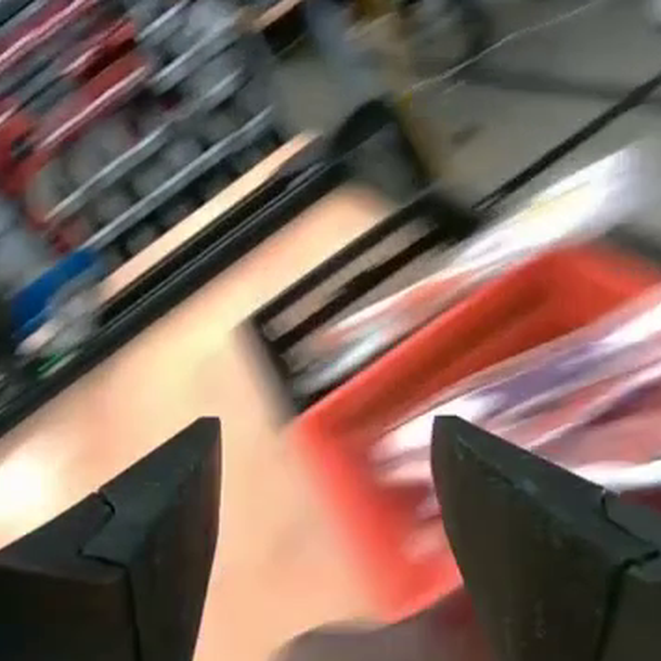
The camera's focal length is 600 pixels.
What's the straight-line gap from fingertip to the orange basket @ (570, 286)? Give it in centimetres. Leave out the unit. 20.1
